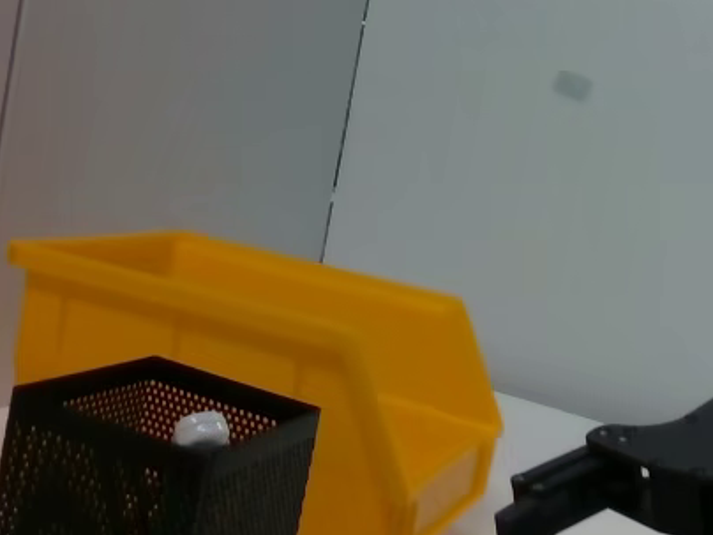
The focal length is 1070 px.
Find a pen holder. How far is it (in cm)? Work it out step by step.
Pixel: (99, 498)
Endpoints: (0, 468), (307, 468)
Apparent span = 307 − 0 = 307 px
Real span ≈ 9.6 cm
Distance from the camera = focal length × real span ÷ apparent span = 1070 × 9.6 ÷ 307 = 33.5 cm
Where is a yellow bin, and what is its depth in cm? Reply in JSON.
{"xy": [373, 509], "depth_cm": 45.0}
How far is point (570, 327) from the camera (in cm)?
91.3
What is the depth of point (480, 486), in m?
0.548
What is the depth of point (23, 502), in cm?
32.7
